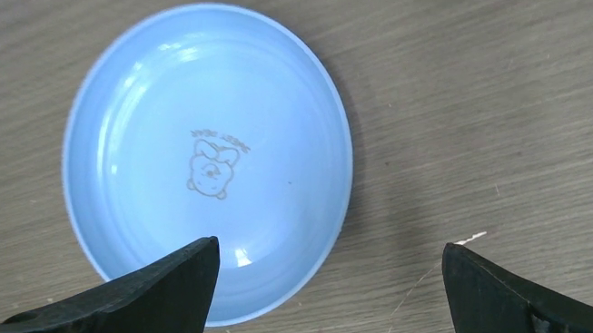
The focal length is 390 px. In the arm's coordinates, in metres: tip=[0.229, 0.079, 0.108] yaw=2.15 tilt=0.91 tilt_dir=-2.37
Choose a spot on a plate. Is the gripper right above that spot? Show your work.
Plate: pixel (209, 141)
Spot straight below the gripper: (370, 233)
Error right in the image ≈ -0.108 m
Error up in the image ≈ 0.061 m
Image right, in the arm's axes = (cos(yaw), sin(yaw)) = (cos(2.15), sin(2.15)) = (-0.547, 0.837)
Image up, in the arm's axes = (-sin(yaw), cos(yaw)) = (-0.837, -0.547)
Move = error right · image right + error up · image up = -0.108 · (-0.547, 0.837) + 0.061 · (-0.837, -0.547) = (0.008, -0.124) m
Goal = tip + move = (0.229, 0.079) + (0.008, -0.124) = (0.237, -0.045) m
Length of the move = √(0.008² + (-0.124)²) = 0.124 m
Lined up (within 0.02 m)? 0.124 ≥ 0.02, so no
